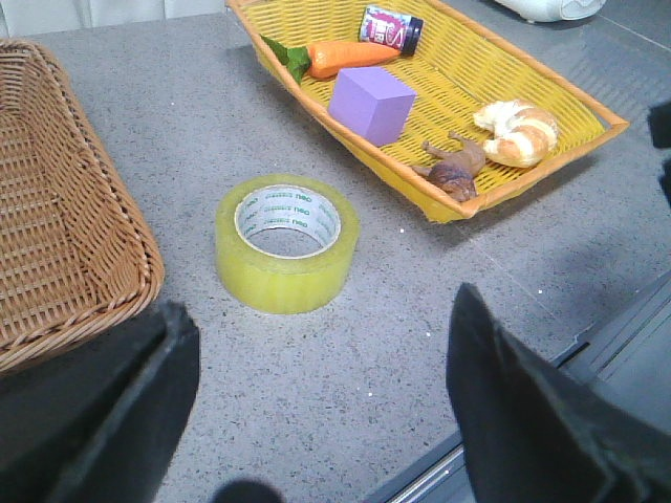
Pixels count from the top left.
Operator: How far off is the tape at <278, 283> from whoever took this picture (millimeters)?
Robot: 365 millimeters
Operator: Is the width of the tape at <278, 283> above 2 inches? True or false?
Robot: true
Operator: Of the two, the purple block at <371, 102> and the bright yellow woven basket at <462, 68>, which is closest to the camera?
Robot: the purple block
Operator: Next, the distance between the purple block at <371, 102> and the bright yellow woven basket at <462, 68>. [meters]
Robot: 0.232 meters
